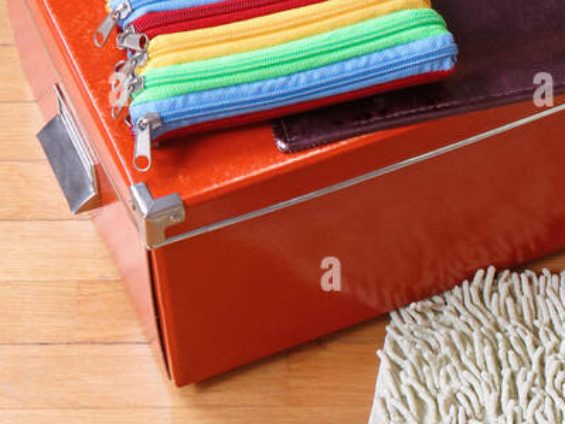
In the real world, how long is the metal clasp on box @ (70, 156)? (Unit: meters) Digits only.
0.08
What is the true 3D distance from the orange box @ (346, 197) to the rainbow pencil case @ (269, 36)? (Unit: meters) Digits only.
0.11
